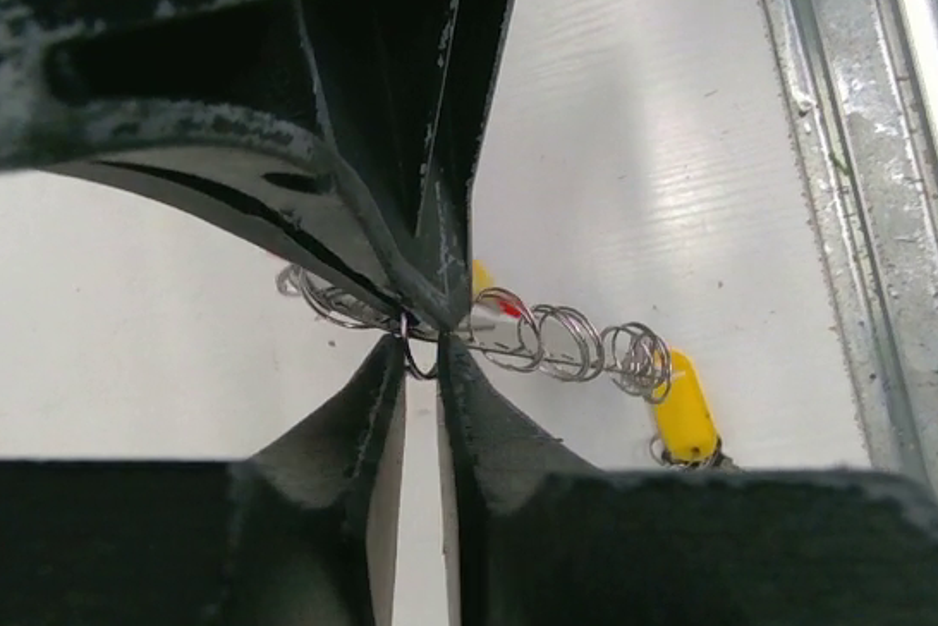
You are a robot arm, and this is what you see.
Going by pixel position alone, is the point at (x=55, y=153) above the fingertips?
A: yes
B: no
A

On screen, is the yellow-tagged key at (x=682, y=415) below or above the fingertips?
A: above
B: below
B

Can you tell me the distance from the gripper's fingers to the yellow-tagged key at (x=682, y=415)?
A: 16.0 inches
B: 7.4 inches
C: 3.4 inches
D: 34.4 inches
B

